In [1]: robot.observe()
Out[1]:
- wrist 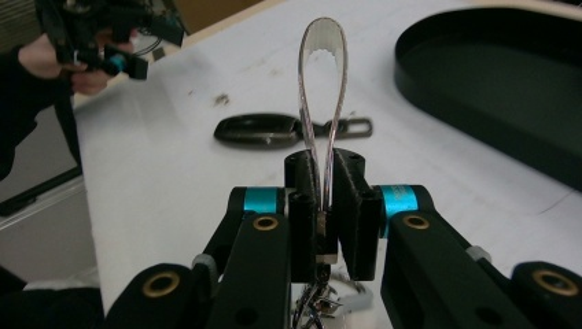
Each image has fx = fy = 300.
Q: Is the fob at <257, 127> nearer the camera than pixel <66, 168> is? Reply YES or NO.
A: YES
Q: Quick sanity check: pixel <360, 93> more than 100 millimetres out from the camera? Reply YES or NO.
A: YES
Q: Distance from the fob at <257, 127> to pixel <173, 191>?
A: 96 millimetres
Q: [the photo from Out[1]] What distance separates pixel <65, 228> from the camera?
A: 1241 millimetres
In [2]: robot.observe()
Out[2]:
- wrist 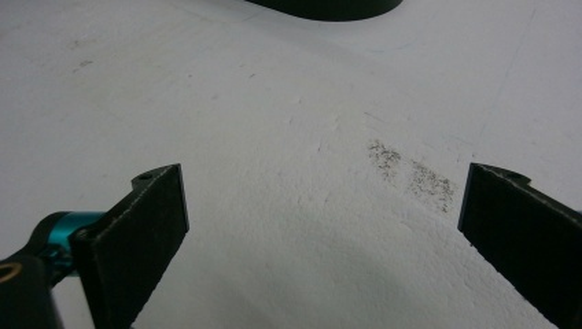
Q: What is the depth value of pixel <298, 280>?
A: 126 millimetres
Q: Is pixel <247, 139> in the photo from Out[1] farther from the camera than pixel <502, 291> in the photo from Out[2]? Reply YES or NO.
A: YES
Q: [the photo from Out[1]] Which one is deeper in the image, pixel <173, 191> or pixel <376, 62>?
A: pixel <376, 62>
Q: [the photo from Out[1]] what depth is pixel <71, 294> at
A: 273 millimetres
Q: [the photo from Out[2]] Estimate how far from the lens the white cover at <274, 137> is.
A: 175 millimetres
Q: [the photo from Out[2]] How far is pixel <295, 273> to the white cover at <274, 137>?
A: 79 millimetres
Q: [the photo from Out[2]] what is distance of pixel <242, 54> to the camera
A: 227 millimetres
